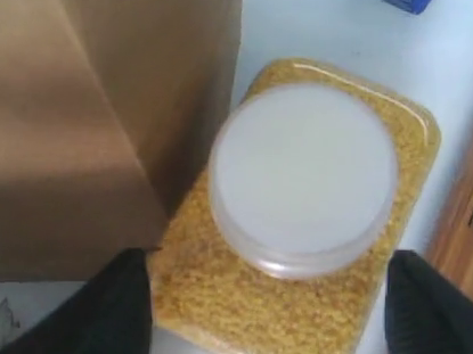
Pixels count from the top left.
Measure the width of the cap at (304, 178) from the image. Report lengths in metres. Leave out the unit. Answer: 0.039
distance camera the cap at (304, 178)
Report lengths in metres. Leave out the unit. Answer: 0.117
